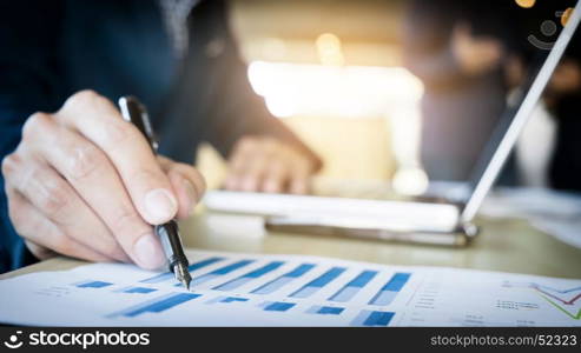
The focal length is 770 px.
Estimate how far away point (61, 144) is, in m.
0.49
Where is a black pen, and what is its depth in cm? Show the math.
Position in the image: (171, 226)
Edge pixels: (131, 97), (185, 287)
Apparent size = sqrt((185 - 131)**2 + (287 - 97)**2) = 198 px
Actual size ~ 12.0 cm
Depth = focal length * actual size / apparent size = 770 * 12.0 / 198 = 46.7 cm
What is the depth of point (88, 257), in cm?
49.5
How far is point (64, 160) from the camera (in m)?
0.48
